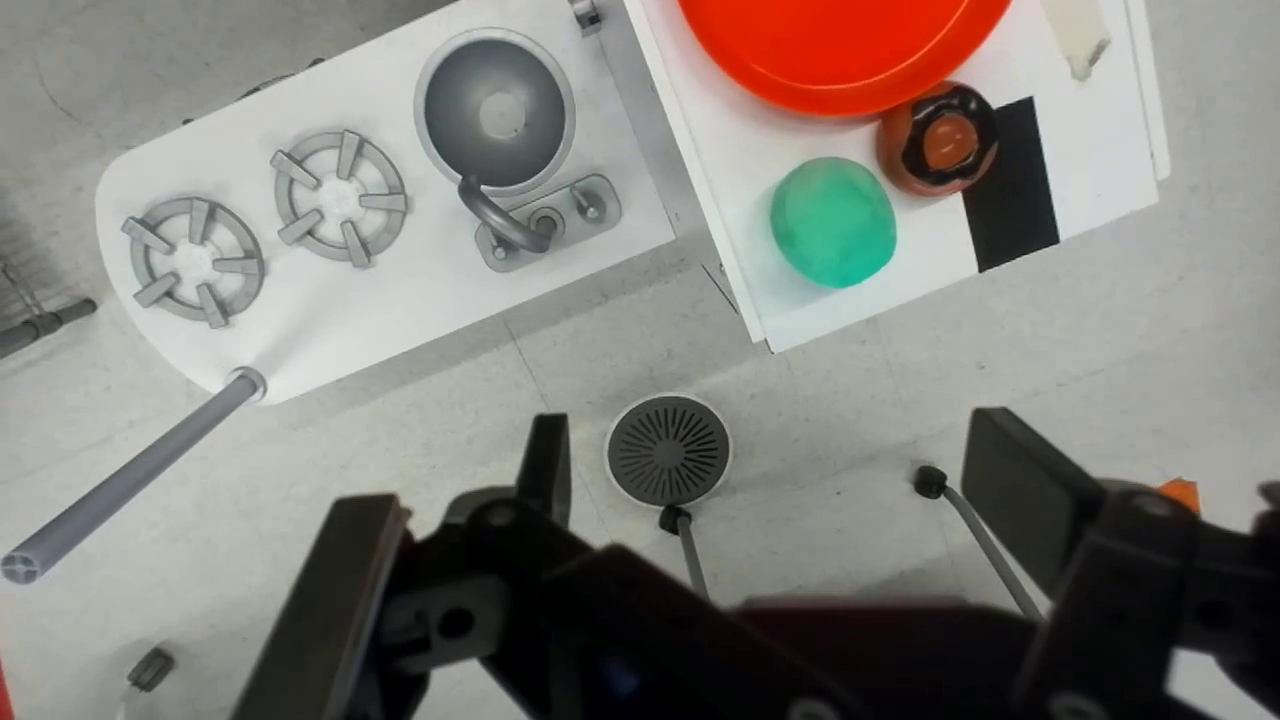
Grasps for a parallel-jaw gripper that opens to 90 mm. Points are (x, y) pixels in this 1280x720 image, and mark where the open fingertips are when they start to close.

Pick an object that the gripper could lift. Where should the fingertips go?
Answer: [[488, 235], [515, 200]]

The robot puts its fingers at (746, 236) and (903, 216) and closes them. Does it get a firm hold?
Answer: Yes

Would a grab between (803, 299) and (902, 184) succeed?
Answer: Yes

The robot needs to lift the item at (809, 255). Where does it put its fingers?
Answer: [[787, 288], [867, 146]]

